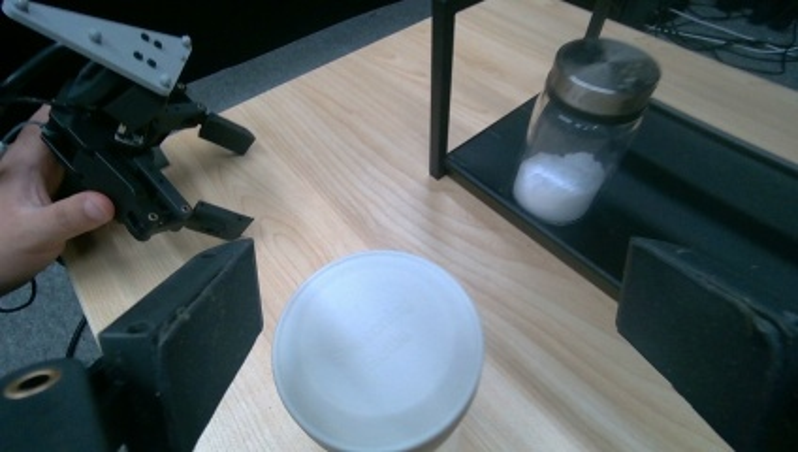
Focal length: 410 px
(1) After a top-bottom mirror of this image, would the jar sit in the right or left half?
Solution: right
(2) Would the jar mostly fit inside a crop of the image's left half?
Solution: no
